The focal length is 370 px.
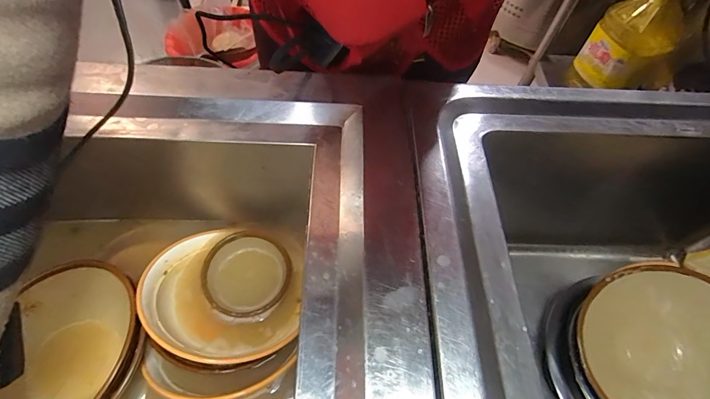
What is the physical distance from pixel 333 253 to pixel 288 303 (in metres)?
0.199

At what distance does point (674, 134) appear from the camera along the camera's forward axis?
42.1 cm

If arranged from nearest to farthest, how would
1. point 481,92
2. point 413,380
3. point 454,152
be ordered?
point 413,380 → point 454,152 → point 481,92

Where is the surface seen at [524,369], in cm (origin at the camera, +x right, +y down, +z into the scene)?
(12.7, 12.7, 27.8)

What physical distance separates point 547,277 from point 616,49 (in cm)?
99.7

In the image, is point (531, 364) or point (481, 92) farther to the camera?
point (481, 92)

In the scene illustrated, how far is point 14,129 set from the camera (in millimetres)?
207

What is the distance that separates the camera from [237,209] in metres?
0.573

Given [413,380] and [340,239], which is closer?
[413,380]

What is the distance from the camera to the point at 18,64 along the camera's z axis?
18.8 centimetres

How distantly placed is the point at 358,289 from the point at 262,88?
0.262m

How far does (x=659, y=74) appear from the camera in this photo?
1409 millimetres

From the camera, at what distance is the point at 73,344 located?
47.2 centimetres

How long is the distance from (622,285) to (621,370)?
0.383ft

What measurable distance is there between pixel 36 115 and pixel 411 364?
0.290 metres

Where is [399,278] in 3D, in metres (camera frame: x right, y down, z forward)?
(0.037, 0.066, 0.313)

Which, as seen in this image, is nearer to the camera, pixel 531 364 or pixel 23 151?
pixel 23 151

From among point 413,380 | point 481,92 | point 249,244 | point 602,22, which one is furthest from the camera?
point 602,22

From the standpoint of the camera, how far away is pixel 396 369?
27.6 cm

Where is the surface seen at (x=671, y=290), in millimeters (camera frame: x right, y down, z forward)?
(435, 125, 513)

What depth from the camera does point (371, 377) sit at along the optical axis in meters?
0.273

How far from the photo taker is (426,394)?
0.267 m

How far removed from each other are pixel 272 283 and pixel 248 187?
16.4 centimetres
